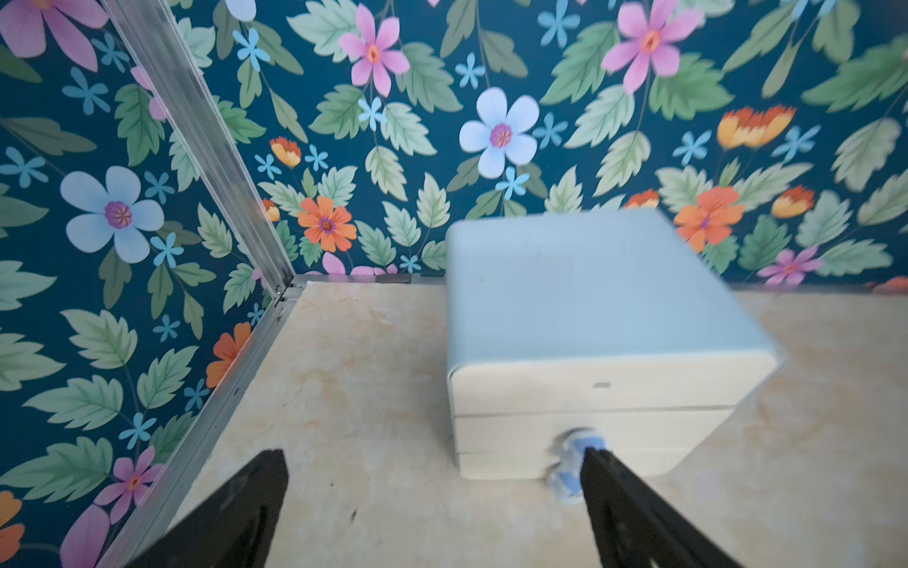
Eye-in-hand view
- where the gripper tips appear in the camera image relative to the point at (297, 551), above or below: Above.
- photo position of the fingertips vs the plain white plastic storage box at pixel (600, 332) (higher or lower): Lower.
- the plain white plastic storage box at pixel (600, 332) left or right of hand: Right.
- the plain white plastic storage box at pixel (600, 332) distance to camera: 16.5 cm.
